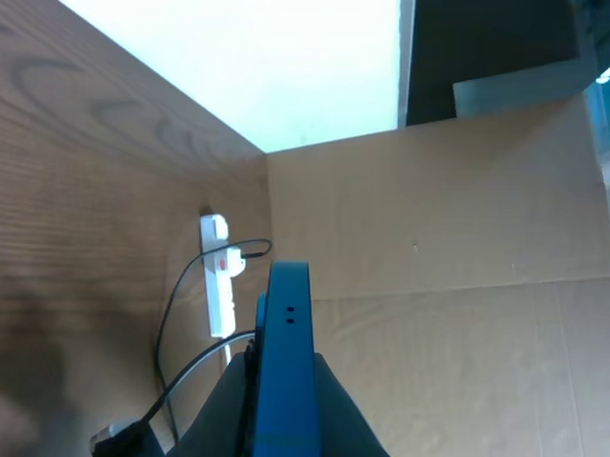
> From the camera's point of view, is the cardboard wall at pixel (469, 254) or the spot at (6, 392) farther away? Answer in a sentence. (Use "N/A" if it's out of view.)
Of the two, the spot at (6, 392) and the cardboard wall at pixel (469, 254), the farther is the cardboard wall at pixel (469, 254).
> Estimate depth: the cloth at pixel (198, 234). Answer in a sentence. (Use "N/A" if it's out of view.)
N/A
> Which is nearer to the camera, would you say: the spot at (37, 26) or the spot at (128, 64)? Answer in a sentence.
Looking at the spot at (37, 26) and the spot at (128, 64), what sits nearer the lens is the spot at (37, 26).
